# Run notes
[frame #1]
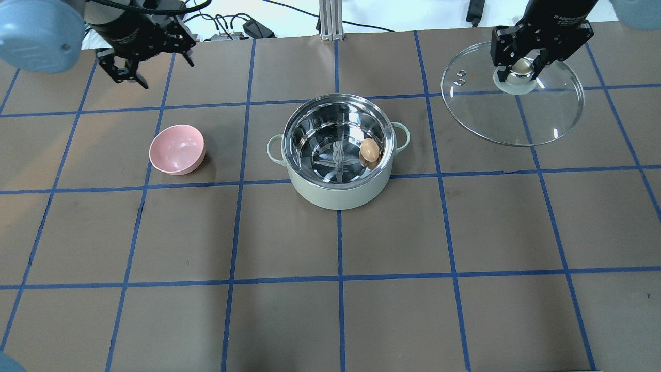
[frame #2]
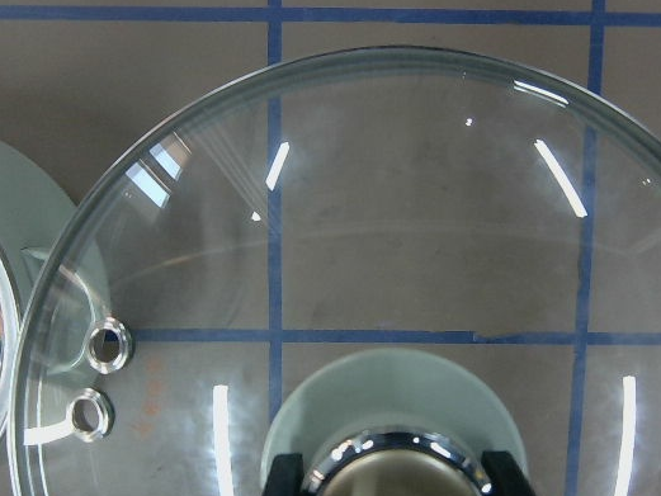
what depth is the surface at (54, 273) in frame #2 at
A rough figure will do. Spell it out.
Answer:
nine inches
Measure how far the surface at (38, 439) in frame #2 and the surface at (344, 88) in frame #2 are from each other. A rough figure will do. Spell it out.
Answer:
seven inches
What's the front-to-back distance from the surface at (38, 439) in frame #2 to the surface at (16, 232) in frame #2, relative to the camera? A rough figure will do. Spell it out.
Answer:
four inches
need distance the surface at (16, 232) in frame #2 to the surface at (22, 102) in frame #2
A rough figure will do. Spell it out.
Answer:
six inches
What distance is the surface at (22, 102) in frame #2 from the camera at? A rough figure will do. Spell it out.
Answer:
seventeen inches
